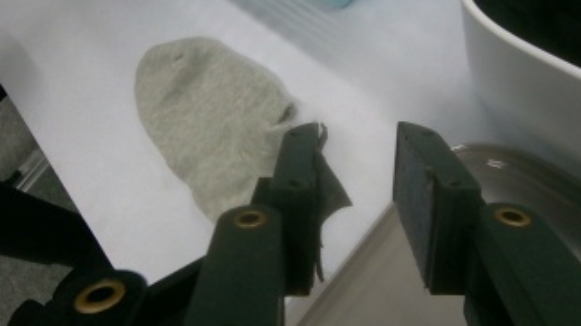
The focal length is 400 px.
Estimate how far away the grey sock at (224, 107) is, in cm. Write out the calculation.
Real span ≈ 8.1 cm
Edge pixels: (162, 153), (270, 74)
Span in the image = √((270 − 162)² + (153 − 74)²) = 134 px
Depth = focal length × real span / span in the image = 400 × 8.1 / 134 = 24.2 cm
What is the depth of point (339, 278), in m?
0.173
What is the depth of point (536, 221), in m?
0.068
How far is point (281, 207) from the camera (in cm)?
7.6
